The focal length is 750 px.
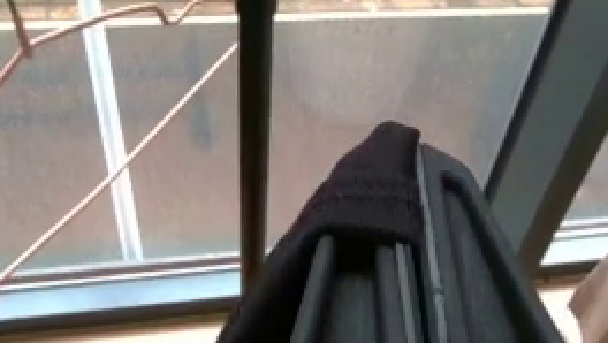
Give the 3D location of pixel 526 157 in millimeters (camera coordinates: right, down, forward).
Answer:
(367, -24, 1215)

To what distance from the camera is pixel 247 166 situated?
476 mm

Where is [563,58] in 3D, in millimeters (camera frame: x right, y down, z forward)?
(373, -162, 1062)

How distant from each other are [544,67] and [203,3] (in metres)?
0.51

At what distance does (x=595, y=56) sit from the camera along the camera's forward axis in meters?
0.98

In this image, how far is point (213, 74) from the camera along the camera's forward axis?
3.814ft

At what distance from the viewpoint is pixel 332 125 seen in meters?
1.30

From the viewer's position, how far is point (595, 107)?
3.368 ft

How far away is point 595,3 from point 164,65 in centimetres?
61.3

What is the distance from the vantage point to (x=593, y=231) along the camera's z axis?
4.767ft

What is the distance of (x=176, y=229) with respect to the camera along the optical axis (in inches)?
55.87

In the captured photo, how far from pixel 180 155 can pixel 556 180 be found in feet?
2.02

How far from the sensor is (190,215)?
1.40m

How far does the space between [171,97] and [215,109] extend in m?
0.07

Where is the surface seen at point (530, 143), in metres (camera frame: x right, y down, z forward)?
(0.366, -0.045, 1.189)

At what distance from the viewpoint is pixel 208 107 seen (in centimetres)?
121.5
